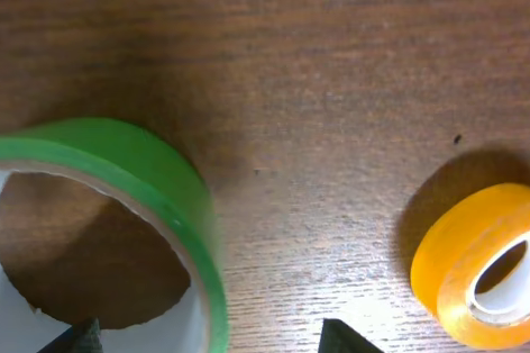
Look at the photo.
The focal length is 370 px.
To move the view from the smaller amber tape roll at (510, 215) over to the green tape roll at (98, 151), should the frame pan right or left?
Left
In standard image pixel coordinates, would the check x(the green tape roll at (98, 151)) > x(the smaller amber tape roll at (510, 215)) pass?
No
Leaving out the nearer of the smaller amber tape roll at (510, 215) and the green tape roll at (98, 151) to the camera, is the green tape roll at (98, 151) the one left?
No
